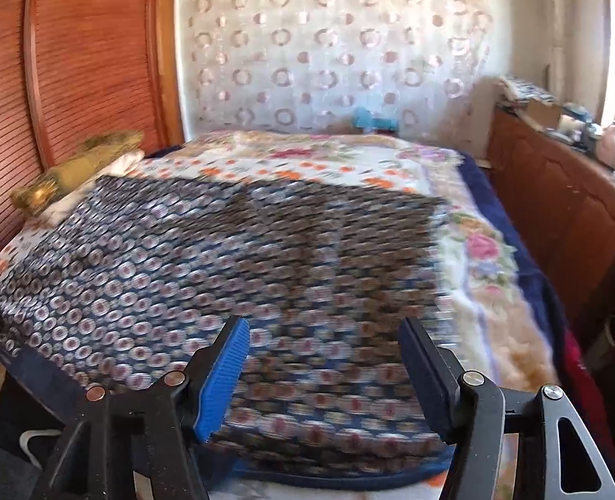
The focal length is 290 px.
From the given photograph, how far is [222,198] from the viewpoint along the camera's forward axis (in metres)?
0.329

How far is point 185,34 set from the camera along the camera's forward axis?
1.664 meters

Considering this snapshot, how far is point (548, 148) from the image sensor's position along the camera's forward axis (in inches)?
39.60

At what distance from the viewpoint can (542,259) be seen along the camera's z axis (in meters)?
1.058

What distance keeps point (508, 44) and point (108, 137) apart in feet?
7.534

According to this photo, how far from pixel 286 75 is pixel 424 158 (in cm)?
124.2

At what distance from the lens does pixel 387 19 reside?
1.425 meters

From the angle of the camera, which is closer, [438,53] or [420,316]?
[420,316]

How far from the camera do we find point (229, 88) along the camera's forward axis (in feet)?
6.329

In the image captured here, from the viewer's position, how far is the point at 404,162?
1.127 m

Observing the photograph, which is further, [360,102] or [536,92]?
[360,102]

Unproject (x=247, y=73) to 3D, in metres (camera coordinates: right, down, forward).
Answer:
(-0.460, -1.294, 1.836)

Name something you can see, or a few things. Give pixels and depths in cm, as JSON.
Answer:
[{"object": "floral blanket", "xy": [481, 265], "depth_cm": 62.8}, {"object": "wooden cabinet", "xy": [561, 218], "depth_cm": 91.9}, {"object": "garment", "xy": [232, 265], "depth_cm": 24.6}]

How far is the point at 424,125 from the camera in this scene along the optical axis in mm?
1787

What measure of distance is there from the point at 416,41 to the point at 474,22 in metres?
0.466

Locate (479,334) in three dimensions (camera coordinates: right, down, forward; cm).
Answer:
(32.1, 16.1, 46.5)

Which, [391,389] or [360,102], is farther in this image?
[360,102]

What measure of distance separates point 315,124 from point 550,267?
176.8cm
